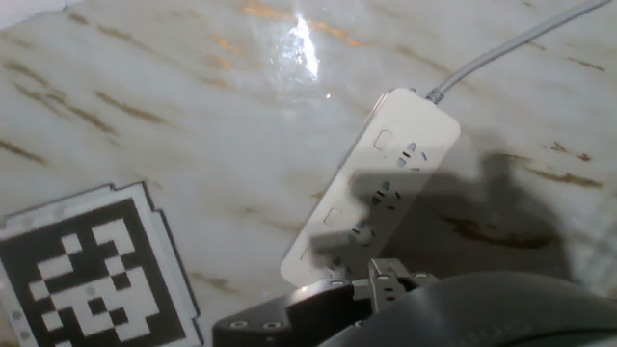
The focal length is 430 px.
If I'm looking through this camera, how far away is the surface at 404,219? ~43.3 cm
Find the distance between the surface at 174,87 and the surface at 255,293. ~22.0 cm
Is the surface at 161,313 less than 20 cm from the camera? No
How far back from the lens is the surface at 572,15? ~40.1 cm
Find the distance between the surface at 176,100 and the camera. ~41.7 cm
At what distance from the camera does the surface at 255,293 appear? ~44.6 cm
